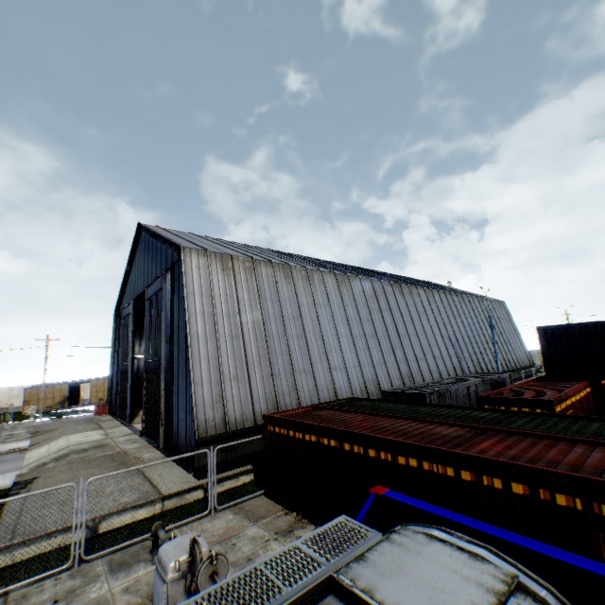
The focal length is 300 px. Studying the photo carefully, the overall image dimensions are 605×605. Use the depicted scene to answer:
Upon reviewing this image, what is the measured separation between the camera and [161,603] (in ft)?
19.3

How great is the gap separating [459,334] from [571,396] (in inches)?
780

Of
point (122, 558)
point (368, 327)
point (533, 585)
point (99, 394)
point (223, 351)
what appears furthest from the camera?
point (99, 394)

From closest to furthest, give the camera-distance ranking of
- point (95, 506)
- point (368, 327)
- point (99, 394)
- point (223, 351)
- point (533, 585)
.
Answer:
point (533, 585) → point (95, 506) → point (223, 351) → point (368, 327) → point (99, 394)

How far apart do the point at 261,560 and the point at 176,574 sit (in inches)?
164

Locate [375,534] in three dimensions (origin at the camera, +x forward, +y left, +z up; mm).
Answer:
(3680, -891, -2823)

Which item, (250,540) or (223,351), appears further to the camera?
(223,351)

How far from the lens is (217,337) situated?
15242 millimetres

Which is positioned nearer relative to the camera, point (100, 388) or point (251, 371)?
point (251, 371)

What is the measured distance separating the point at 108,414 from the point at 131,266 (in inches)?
623

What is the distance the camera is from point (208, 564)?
5344mm

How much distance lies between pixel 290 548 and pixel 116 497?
1105 centimetres

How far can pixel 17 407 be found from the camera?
43.1 metres

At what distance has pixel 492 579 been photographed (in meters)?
2.87

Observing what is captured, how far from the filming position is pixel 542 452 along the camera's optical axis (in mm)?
6320

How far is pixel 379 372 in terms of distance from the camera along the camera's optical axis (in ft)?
71.8

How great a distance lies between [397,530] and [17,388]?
58694mm

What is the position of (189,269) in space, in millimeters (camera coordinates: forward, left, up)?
(15953, 5957, 1720)

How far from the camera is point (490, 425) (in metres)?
8.19

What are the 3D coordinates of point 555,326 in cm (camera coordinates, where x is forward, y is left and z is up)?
(1692, -1415, -135)

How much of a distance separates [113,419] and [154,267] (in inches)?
660

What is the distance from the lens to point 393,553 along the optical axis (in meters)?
3.34

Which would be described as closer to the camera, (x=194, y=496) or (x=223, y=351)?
(x=194, y=496)
